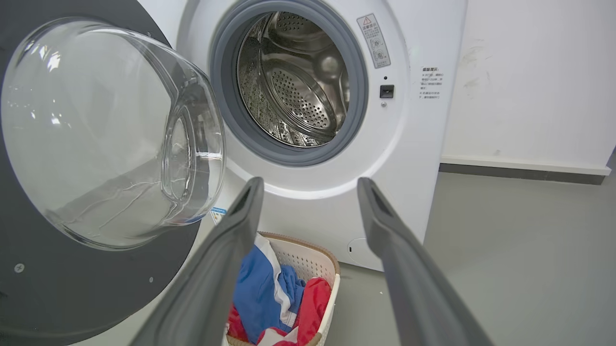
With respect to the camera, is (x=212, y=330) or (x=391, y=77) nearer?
(x=212, y=330)

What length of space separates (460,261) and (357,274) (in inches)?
11.49

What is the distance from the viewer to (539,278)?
57.2 centimetres

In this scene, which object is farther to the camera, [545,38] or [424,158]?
[545,38]

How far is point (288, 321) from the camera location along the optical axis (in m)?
0.487

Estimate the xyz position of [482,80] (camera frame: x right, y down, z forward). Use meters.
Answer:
(0.620, -0.314, 0.819)

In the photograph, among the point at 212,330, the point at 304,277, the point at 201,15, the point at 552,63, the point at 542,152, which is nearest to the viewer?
the point at 212,330

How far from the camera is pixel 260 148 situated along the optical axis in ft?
1.892

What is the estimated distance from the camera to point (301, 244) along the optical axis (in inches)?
22.56

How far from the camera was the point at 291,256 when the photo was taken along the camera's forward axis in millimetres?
600

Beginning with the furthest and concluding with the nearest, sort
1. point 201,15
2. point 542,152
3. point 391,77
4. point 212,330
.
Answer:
point 542,152
point 201,15
point 391,77
point 212,330

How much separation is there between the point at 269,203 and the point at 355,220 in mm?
225

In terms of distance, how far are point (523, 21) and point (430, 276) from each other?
1031mm

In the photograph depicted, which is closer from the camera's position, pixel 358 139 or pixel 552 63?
pixel 358 139

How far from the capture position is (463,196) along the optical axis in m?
0.875

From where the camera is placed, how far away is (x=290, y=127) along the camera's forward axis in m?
0.882

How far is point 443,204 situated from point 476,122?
33.9 centimetres

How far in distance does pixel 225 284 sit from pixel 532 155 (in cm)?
118.8

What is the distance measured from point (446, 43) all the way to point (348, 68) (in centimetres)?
14.9

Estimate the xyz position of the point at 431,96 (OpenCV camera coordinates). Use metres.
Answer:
(0.195, -0.114, 0.367)

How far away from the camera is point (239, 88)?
58.3 cm

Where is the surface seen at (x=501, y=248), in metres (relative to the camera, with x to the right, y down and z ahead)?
(0.563, 0.228, 0.666)

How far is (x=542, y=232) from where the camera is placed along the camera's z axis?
0.691m
